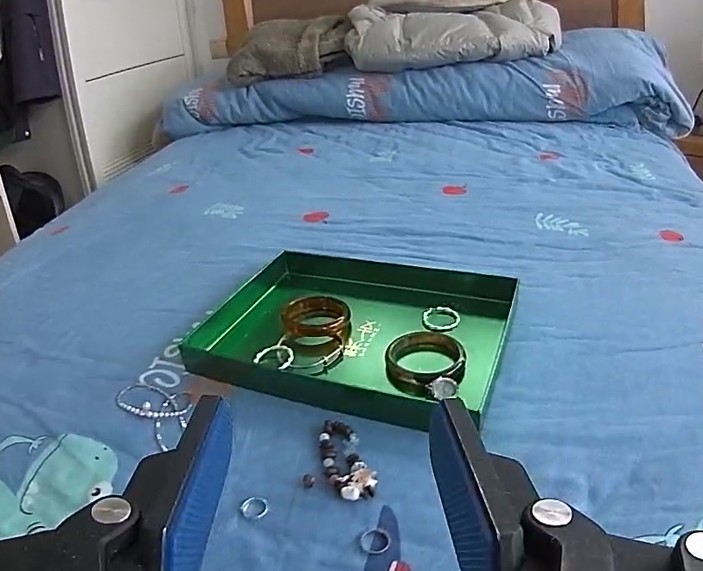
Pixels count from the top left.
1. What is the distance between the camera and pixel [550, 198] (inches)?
33.9 inches.
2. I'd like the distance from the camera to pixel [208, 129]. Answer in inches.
59.8 inches.
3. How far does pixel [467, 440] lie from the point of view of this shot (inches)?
4.0 inches.
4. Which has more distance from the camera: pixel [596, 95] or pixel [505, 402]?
Pixel [596, 95].
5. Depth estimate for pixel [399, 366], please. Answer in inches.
18.9 inches.
